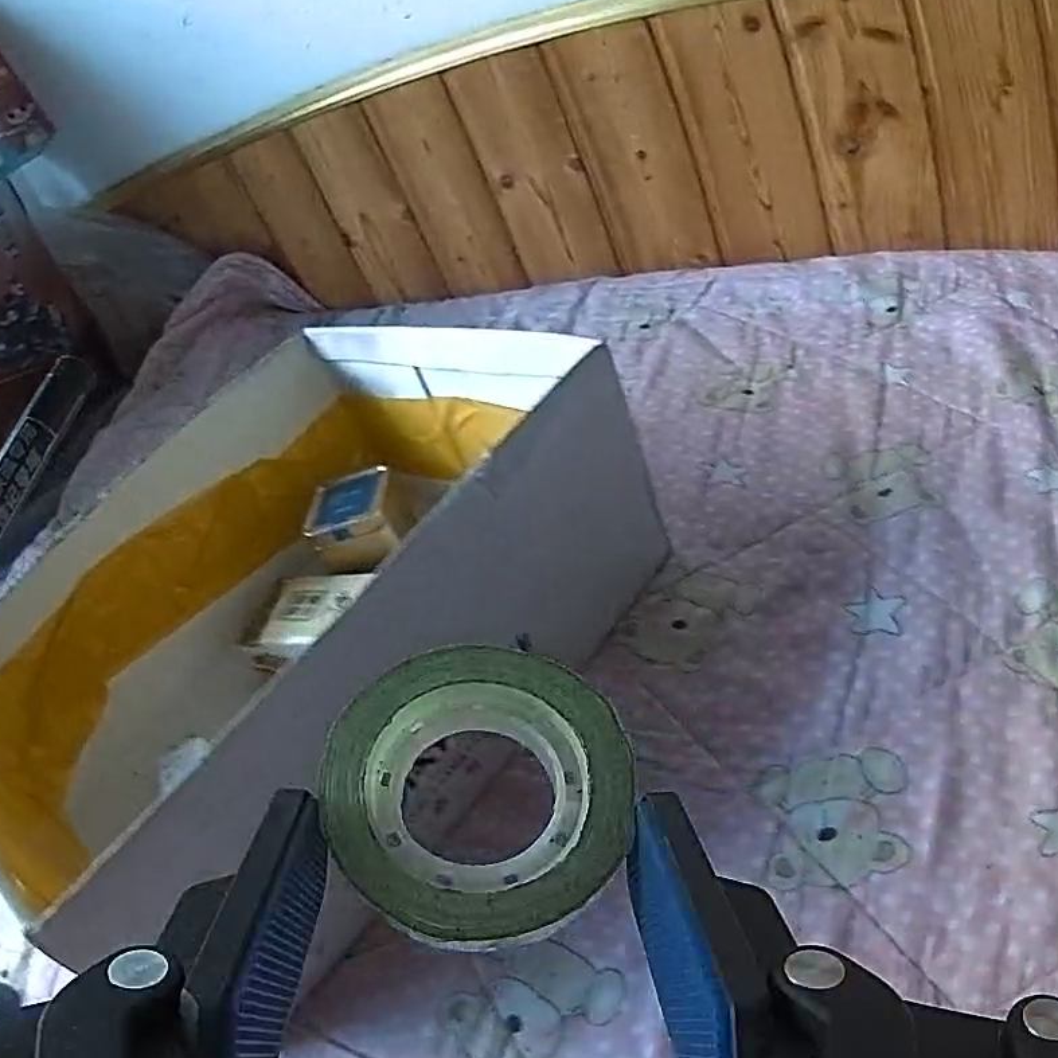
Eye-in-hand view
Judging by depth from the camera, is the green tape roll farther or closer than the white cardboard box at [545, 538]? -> closer
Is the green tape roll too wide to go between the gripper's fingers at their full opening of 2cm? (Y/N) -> Y
